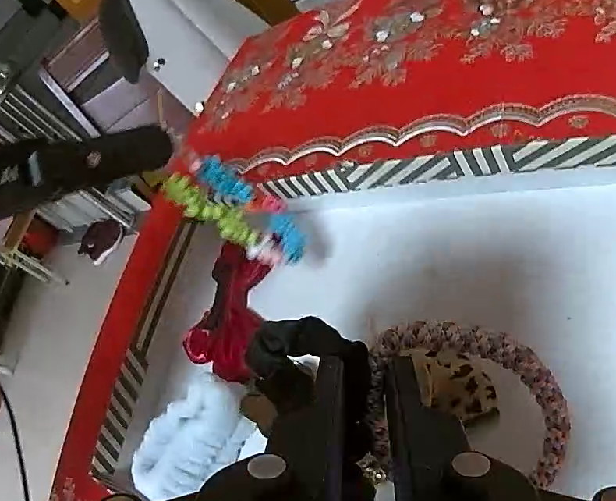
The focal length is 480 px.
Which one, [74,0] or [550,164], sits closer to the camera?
[550,164]

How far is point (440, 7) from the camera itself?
1.237 feet

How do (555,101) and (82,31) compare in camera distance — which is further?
(82,31)

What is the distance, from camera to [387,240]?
0.275 m

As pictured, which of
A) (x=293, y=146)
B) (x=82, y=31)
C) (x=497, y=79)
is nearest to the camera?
(x=497, y=79)

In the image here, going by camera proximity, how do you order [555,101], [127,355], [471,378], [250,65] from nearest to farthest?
[471,378] < [555,101] < [127,355] < [250,65]

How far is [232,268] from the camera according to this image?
0.322 metres

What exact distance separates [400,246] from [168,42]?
2.356ft

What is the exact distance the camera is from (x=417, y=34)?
37.5cm

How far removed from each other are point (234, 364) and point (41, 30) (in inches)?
138.65

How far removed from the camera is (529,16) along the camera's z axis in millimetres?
305

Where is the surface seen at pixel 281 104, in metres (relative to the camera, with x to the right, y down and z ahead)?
(-0.026, -0.138, 0.440)

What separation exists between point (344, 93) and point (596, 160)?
0.238m

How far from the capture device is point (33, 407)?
2.089 m

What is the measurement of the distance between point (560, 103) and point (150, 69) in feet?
2.627

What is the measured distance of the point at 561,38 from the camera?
0.909 feet

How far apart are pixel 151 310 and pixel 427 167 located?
0.712 ft

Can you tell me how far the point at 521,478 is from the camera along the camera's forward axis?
6.8 cm

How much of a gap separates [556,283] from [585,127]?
10.1 centimetres

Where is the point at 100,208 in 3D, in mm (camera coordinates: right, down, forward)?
(-1103, -217, 2376)

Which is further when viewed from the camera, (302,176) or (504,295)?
(302,176)

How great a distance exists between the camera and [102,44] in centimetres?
83.2

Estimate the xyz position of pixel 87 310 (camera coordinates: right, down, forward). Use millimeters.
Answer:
(-1079, 287, 2166)
